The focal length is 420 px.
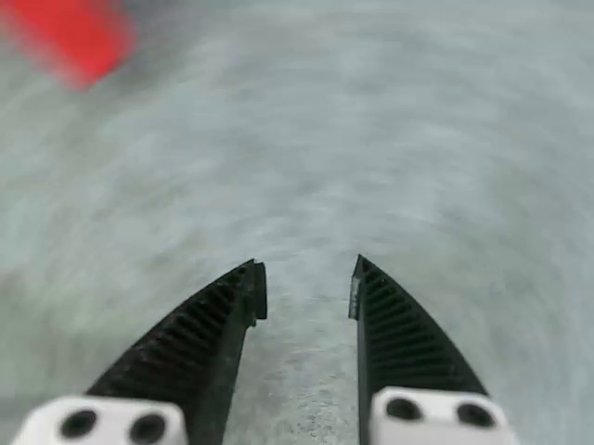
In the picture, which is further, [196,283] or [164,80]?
[196,283]

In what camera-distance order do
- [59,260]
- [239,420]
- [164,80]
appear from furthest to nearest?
[239,420], [59,260], [164,80]

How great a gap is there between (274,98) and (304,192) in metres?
0.047

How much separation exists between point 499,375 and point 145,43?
0.271 metres

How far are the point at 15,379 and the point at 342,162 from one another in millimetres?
230

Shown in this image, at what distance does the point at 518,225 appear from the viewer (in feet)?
0.713

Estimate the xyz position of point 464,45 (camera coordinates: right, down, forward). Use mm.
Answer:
(73, -72, 178)

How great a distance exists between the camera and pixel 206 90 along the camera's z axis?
0.181 meters

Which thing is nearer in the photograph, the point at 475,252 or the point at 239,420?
the point at 475,252

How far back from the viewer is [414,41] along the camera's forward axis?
0.579 feet

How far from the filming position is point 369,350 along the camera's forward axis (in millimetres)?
95

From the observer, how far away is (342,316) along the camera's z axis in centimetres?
23.8

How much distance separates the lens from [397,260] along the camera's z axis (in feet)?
0.732

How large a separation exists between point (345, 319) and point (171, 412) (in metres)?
0.175

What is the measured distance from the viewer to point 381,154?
0.648 ft

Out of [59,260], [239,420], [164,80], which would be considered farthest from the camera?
[239,420]

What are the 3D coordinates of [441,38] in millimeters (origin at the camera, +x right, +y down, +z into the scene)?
(62, -74, 176)

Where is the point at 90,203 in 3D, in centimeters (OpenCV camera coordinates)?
(-9.6, -0.6, 20.2)

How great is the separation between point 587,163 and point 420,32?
106mm

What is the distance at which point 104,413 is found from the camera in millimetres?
73

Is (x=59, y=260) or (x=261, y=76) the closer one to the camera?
(x=261, y=76)

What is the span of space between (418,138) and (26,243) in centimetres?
19.6

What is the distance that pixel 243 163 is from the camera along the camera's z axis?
0.197m
